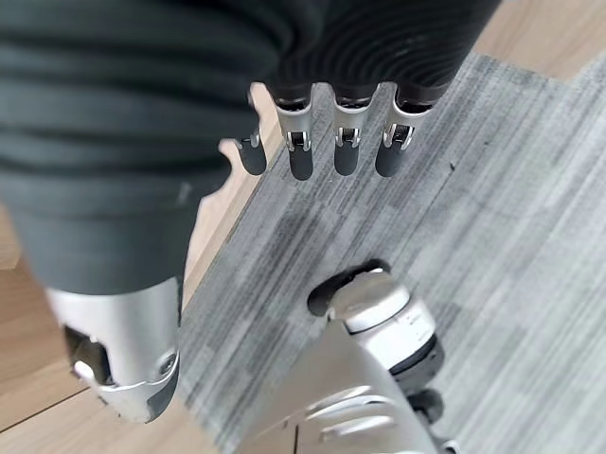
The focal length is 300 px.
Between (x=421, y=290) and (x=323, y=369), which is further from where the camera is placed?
(x=421, y=290)

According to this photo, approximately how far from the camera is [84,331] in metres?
0.07

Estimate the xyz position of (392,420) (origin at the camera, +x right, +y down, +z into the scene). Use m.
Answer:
(0.069, 0.119, 0.200)

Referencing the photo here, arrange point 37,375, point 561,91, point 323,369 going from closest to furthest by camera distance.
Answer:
1. point 323,369
2. point 37,375
3. point 561,91

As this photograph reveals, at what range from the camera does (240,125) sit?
66 mm

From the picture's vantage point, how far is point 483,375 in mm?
589

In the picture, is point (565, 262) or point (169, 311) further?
point (565, 262)

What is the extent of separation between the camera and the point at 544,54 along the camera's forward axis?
49.0 centimetres

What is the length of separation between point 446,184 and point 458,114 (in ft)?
0.46

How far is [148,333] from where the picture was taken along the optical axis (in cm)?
7.2

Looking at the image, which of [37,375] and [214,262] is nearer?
[37,375]

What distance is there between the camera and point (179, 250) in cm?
6.9

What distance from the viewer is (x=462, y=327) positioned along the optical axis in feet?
1.95

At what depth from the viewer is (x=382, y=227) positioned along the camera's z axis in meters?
0.62

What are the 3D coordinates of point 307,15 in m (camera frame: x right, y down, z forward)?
(0.004, -0.046, 0.061)

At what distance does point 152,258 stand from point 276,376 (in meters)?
0.66

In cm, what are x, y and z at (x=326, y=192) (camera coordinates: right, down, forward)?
(8.1, -10.4, 63.5)

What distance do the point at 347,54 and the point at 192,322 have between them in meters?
0.69

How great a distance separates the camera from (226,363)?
67.1 cm

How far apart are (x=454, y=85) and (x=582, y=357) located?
573mm

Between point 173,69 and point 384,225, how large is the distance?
0.61m

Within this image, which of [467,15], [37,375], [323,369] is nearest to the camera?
[467,15]

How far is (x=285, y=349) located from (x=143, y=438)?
0.29 meters
